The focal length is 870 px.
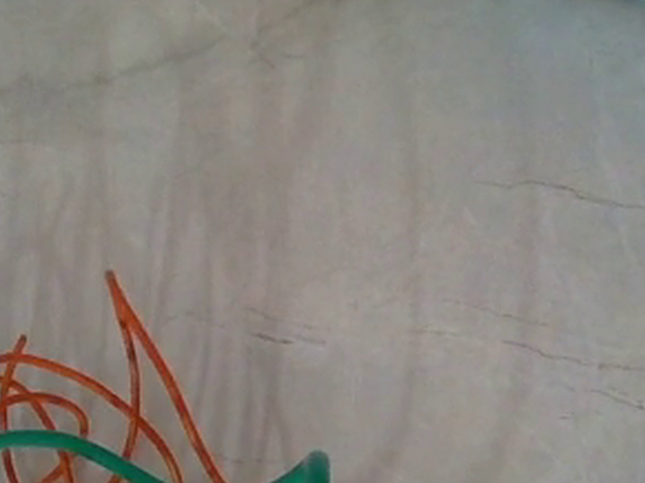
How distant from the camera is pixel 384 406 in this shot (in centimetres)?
17.1

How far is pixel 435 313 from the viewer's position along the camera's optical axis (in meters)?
0.173

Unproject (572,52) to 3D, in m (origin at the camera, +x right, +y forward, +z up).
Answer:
(0.050, 0.179, 0.038)

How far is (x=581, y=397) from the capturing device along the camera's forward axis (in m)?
0.157

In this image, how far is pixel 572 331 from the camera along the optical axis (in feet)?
0.531

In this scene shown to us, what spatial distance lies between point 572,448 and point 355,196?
69mm

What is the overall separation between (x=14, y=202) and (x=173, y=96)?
0.051 m

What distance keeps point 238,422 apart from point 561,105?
0.303ft

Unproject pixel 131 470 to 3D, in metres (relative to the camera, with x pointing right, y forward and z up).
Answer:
(-0.039, 0.175, -0.047)

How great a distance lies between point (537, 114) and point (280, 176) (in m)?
0.057

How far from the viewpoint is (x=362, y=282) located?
0.181m

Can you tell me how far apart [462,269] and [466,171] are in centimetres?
2.1

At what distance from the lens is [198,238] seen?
7.88 inches

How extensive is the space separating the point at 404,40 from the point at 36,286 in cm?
10.6

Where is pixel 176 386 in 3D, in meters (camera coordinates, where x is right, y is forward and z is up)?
(-0.032, 0.190, -0.032)

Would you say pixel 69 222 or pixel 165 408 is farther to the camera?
pixel 69 222

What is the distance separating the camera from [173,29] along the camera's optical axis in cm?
22.1

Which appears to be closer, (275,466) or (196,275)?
(275,466)

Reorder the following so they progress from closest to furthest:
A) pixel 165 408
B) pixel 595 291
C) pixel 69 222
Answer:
pixel 595 291 < pixel 165 408 < pixel 69 222

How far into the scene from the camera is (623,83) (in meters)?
0.173

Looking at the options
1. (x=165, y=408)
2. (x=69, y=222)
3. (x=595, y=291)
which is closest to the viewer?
(x=595, y=291)

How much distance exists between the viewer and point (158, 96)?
0.710ft

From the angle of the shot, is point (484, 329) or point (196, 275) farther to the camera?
point (196, 275)
